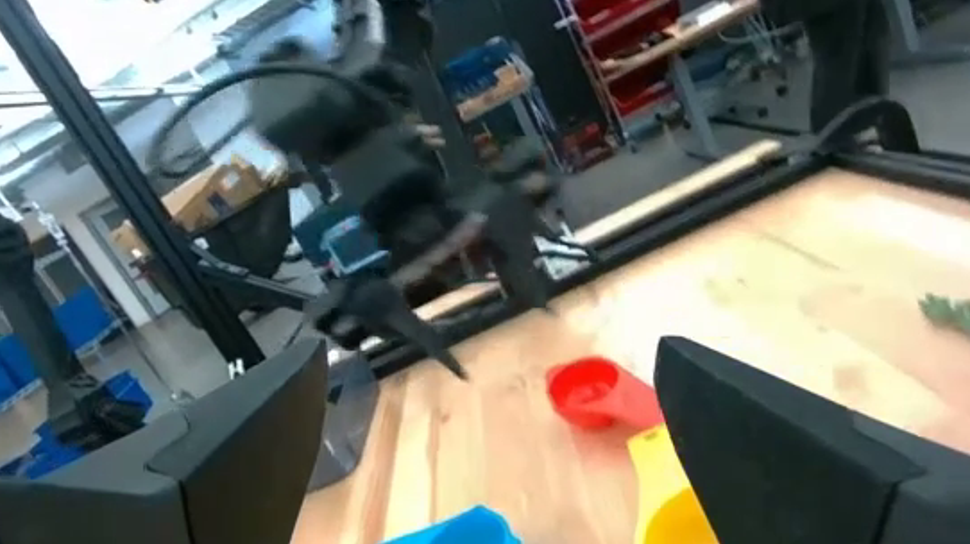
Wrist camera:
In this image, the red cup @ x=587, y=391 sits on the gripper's right.
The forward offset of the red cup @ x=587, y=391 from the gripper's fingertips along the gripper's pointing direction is 12 inches.
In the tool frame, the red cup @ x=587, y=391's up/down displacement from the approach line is 8 inches down.
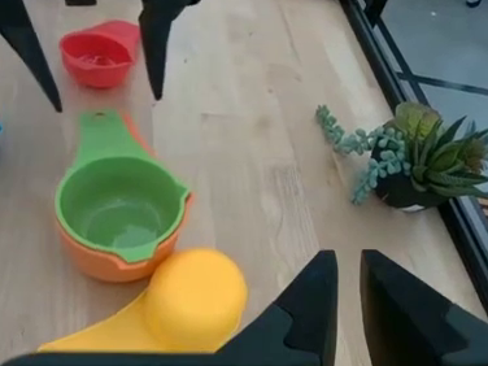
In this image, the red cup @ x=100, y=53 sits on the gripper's left.
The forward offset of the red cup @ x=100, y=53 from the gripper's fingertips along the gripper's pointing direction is 13 inches.
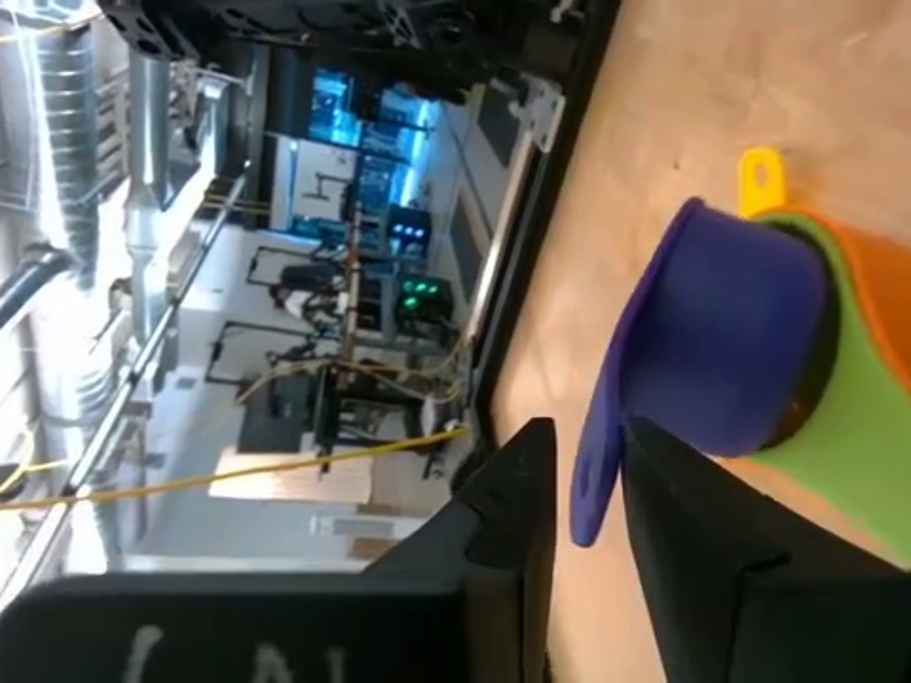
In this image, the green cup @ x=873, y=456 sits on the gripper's right.
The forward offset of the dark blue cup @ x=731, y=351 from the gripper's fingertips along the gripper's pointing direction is 2 inches.
